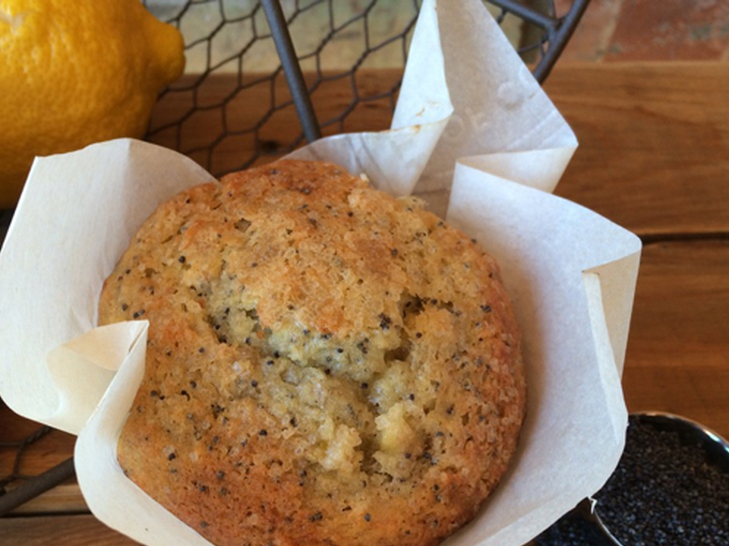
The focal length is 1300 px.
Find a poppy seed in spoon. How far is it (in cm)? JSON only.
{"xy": [682, 510], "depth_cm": 24.5}
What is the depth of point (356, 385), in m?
0.226
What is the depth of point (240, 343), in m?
0.226
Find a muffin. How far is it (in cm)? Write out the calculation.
Pixel: (316, 368)
Edge pixels: (147, 221), (480, 505)
Size in the image = sqrt((480 - 147)^2 + (505 - 221)^2) = 438 px
True size ≈ 7.6 cm
Depth = focal length * true size / size in the image = 1300 * 7.6 / 438 = 22.6 cm
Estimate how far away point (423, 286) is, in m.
0.233
